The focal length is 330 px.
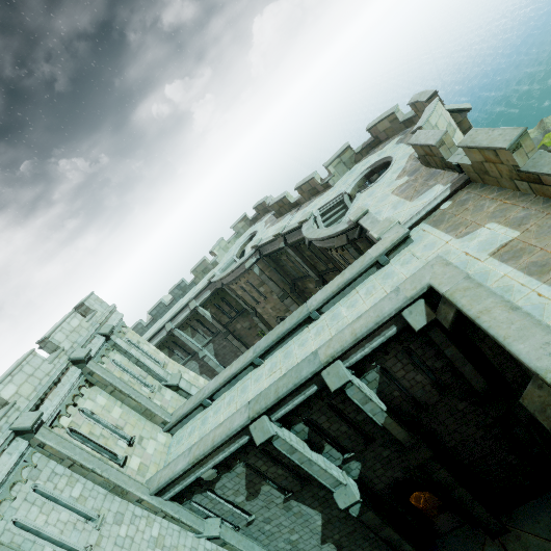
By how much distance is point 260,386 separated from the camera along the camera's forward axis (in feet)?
43.0

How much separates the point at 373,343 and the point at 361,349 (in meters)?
0.43

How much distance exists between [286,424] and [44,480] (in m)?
8.06

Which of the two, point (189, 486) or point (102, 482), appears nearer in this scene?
point (102, 482)

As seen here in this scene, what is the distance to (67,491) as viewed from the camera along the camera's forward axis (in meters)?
10.7

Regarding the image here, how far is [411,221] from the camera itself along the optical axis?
43.1 ft

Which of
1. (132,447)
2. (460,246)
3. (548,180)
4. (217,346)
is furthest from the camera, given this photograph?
(217,346)

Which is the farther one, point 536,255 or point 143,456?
point 143,456

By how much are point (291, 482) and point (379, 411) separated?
4.94 m

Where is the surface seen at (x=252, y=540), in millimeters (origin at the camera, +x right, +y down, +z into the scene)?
(-1020, 11375, 14135)

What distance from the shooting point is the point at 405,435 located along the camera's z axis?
11.6m

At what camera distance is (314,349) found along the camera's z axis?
482 inches

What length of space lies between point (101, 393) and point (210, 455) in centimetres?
596

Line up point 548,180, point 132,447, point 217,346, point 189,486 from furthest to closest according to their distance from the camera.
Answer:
point 217,346 > point 132,447 > point 189,486 > point 548,180

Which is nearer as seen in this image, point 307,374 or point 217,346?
point 307,374

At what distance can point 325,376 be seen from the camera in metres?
10.4

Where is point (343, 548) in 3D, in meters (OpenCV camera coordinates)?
(2.91, 11.77, 14.31)

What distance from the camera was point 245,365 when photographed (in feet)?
46.6

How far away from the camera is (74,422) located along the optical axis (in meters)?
12.5

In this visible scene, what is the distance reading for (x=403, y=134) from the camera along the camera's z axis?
69.0 feet

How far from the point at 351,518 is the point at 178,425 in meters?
8.43

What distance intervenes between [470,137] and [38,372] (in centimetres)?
1747

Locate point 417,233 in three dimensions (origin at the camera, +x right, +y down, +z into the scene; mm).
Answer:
(5369, -1582, 12832)
